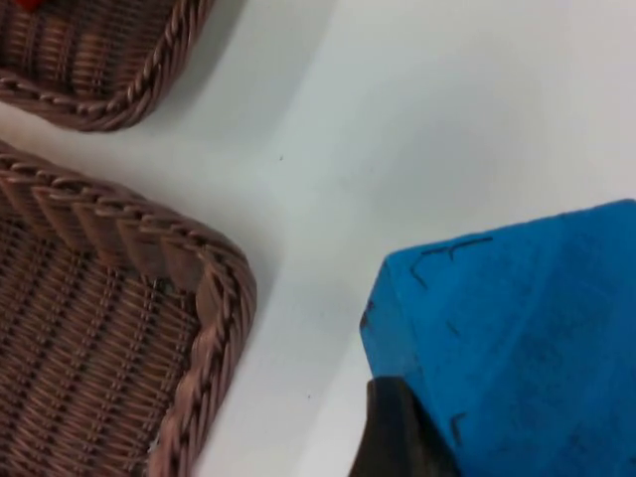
### Which sits closer to the camera, the surface at 564,181 or the surface at 471,412, in this frame?
[A] the surface at 564,181
[B] the surface at 471,412
B

### Need depth of the surface at 504,134 from the camera.
[A] 229 mm
[B] 148 mm
[C] 354 mm
[D] 546 mm
C

### Quick one: depth of the surface at 245,114?
[A] 363 mm
[B] 1024 mm
[C] 610 mm
A

### Straight-line distance, the surface at 471,412 to the surface at 186,287?
[A] 50 mm
[B] 243 mm
[C] 110 mm
[D] 533 mm
B

